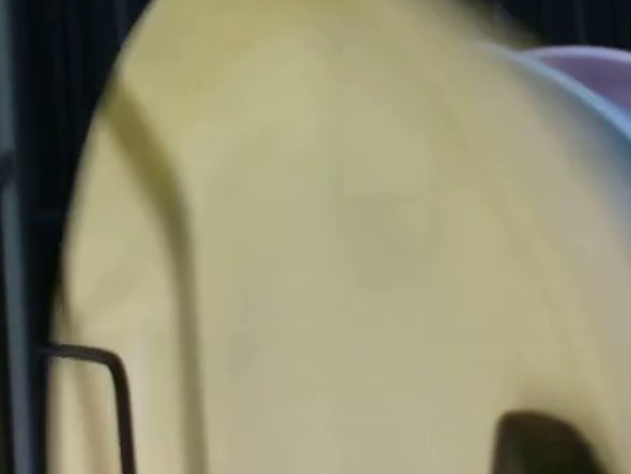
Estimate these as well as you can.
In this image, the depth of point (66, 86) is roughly 28.6cm.
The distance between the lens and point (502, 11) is 34.2cm.
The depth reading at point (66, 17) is 28.8cm.
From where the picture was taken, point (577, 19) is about 35.4cm away.
